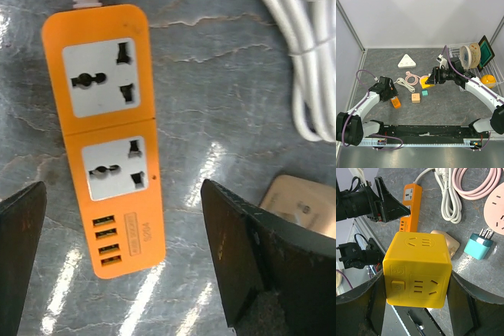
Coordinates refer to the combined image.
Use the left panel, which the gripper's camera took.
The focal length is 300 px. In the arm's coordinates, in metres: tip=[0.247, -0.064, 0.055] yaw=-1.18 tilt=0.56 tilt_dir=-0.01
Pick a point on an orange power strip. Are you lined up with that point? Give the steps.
Orange power strip: at (107, 137)
Where the gripper would land: (115, 174)
Offset right in the image ≈ -0.004 m
Offset up in the image ≈ 0.022 m
Image right, in the arm's axes = (cos(yaw), sin(yaw)) = (cos(-1.18), sin(-1.18)) = (0.381, -0.925)
Image up, in the arm's axes = (-sin(yaw), cos(yaw)) = (0.925, 0.381)
Move = offset right * image right + offset up * image up = -0.004 * (0.381, -0.925) + 0.022 * (0.925, 0.381) = (0.019, 0.012) m
New position = tip + move = (0.247, -0.064) + (0.019, 0.012) = (0.266, -0.052) m
Length of the move = sqrt(0.019^2 + 0.012^2) = 0.022 m
Lined up (within 0.02 m)? 0.022 >= 0.02, so no
